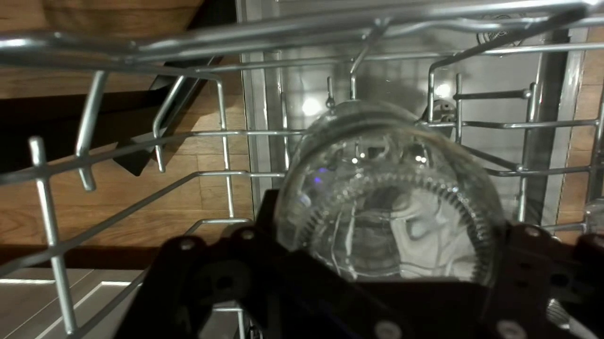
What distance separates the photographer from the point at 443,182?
0.114m

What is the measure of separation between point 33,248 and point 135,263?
13.08 inches

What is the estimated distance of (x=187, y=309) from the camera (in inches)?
3.31

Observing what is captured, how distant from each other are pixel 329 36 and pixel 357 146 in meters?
0.040

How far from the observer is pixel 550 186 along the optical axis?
636 millimetres

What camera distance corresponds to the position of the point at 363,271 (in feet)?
0.403

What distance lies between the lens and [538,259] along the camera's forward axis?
0.323 ft

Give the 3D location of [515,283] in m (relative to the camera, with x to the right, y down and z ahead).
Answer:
(0.053, 0.028, 0.086)

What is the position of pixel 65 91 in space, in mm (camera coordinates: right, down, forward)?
(-609, -201, 883)

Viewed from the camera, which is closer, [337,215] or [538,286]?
[538,286]

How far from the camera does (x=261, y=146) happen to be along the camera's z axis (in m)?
0.682

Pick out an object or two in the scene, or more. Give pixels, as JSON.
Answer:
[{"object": "wire rack", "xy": [283, 29]}, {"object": "clear round cup", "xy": [389, 190]}]

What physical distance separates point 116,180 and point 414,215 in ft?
3.258

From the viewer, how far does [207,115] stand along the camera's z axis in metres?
0.894

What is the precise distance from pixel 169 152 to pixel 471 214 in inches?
35.54

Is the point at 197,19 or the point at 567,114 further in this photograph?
the point at 197,19

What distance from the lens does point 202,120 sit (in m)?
0.899

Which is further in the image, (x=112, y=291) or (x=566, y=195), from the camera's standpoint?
(x=112, y=291)
